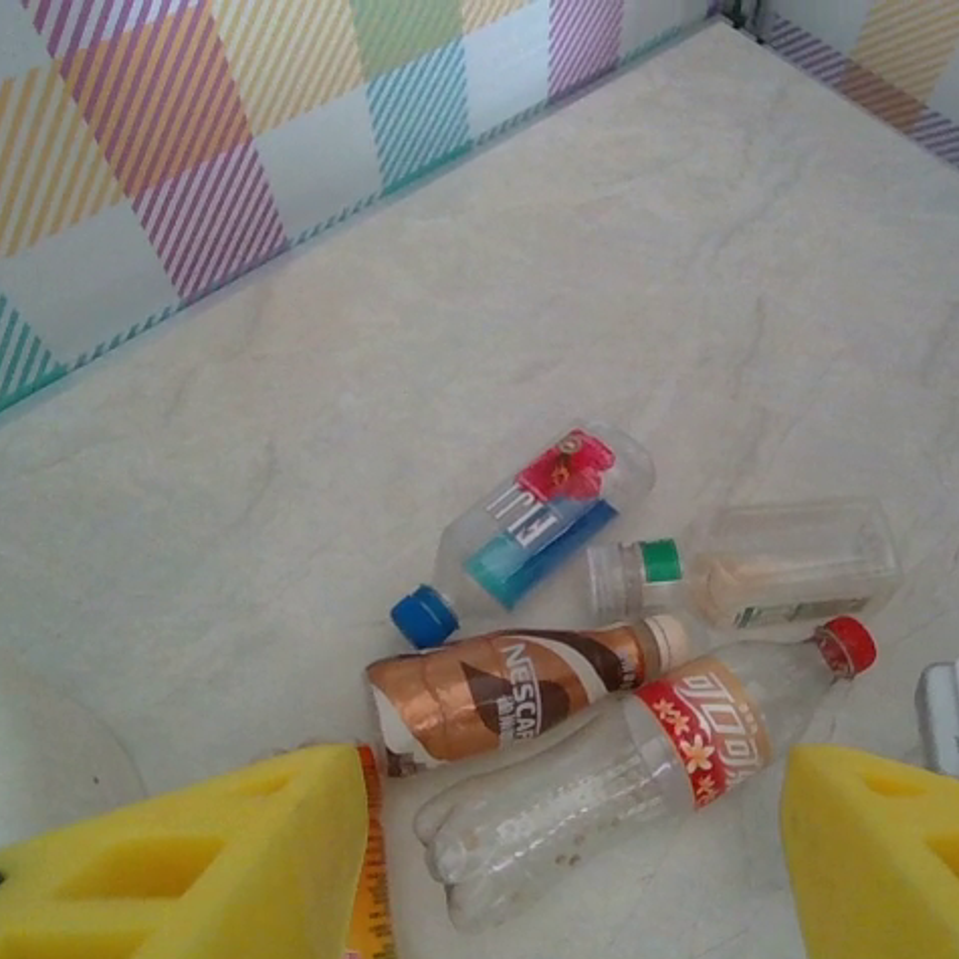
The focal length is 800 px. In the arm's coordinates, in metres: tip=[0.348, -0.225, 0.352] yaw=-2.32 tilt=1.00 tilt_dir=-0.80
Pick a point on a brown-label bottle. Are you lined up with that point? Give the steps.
Brown-label bottle: pixel (483, 695)
Going straight down, the gripper lands at: (524, 919)
Error right in the image ≈ -0.022 m
Error up in the image ≈ 0.089 m
Image right, in the arm's axes = (cos(yaw), sin(yaw)) = (cos(-2.32), sin(-2.32)) = (-0.681, -0.732)
Image up, in the arm's axes = (-sin(yaw), cos(yaw)) = (0.732, -0.681)
Move = error right × image right + error up × image up = -0.022 × (-0.681, -0.732) + 0.089 × (0.732, -0.681) = (0.080, -0.045) m
Target = tip + move = (0.348, -0.225) + (0.080, -0.045) = (0.428, -0.270) m
Distance to move = √(0.080² + (-0.045)²) = 0.092 m
Lined up (within 0.02 m)? 0.092 ≥ 0.02, so no
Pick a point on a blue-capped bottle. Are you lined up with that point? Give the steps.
Blue-capped bottle: pixel (594, 473)
Going straight down, the gripper lands at: (524, 919)
Error right in the image ≈ 0.032 m
Error up in the image ≈ 0.210 m
Image right, in the arm's axes = (cos(yaw), sin(yaw)) = (cos(-2.32), sin(-2.32)) = (-0.681, -0.732)
Image up, in the arm's axes = (-sin(yaw), cos(yaw)) = (0.732, -0.681)
Move = error right × image right + error up × image up = 0.032 × (-0.681, -0.732) + 0.210 × (0.732, -0.681) = (0.132, -0.166) m
Target = tip + move = (0.348, -0.225) + (0.132, -0.166) = (0.480, -0.391) m
Distance to move = √(0.132² + (-0.166)²) = 0.212 m
Lined up (within 0.02 m)? 0.212 ≥ 0.02, so no
